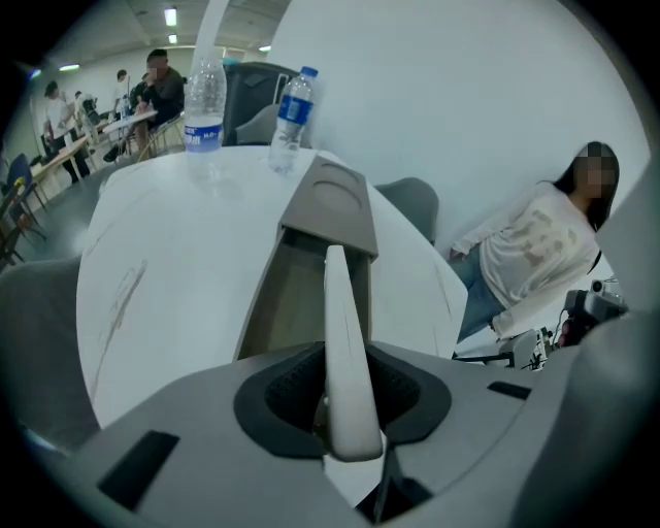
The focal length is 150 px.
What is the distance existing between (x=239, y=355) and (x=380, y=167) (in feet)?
4.00

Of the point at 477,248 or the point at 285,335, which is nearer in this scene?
the point at 285,335

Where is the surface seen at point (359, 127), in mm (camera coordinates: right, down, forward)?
(193, -1012, 929)

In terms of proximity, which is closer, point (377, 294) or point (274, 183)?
point (377, 294)

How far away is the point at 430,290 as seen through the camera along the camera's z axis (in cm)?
29.8

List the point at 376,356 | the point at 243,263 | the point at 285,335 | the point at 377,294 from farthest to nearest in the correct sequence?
the point at 377,294
the point at 243,263
the point at 285,335
the point at 376,356

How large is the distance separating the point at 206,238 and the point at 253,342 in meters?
0.15

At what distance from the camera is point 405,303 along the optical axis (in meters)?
0.25

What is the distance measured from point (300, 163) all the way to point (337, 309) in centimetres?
43.9

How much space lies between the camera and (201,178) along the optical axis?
0.22m

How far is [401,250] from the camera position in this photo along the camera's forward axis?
0.34 metres

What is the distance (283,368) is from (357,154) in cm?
133.2

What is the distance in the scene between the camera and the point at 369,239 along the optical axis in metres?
0.20

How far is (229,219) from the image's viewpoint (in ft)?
0.67

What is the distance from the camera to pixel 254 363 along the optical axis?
0.07 metres

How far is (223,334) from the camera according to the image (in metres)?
0.13

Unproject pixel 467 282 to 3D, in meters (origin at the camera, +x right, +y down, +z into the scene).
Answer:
(0.835, 0.112, 0.792)

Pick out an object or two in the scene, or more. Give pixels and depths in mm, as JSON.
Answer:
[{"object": "slim white remote control", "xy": [345, 339], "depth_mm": 96}, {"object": "container", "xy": [328, 201], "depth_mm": 212}]
